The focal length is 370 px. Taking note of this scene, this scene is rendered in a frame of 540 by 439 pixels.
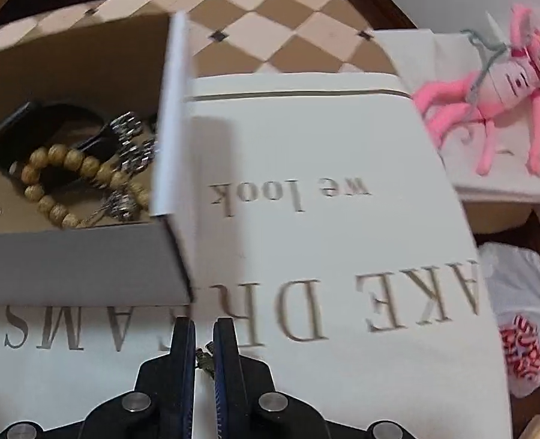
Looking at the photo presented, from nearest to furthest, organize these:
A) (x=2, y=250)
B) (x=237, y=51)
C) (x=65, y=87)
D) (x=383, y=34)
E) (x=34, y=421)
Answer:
(x=2, y=250), (x=34, y=421), (x=65, y=87), (x=237, y=51), (x=383, y=34)

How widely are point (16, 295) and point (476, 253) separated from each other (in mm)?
230

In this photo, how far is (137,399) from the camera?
0.07 metres

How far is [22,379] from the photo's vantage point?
127 mm

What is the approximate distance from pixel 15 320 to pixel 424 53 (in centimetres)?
80.2

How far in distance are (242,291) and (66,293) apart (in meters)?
0.07

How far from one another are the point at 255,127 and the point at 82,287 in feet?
0.43

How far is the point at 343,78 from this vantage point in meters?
0.24

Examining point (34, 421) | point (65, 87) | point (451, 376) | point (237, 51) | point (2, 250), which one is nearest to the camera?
point (2, 250)

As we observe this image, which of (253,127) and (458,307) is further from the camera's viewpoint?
(253,127)

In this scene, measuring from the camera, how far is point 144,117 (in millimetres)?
204

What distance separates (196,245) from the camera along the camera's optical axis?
16.9 centimetres

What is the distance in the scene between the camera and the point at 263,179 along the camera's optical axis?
191mm

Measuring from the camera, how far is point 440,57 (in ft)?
2.21

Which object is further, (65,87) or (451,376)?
(65,87)

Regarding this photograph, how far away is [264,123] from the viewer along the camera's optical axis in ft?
0.70

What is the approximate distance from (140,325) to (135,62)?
132 mm

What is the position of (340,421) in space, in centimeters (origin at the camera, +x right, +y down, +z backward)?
(3.2, 8.1, -13.3)

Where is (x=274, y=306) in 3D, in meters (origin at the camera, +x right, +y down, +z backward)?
(0.002, 0.037, -0.157)

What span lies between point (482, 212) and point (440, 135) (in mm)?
158

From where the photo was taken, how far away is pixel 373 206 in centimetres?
18.8

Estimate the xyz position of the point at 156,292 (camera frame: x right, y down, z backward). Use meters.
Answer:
(-0.043, 0.028, -0.137)

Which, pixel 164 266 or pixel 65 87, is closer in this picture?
pixel 164 266
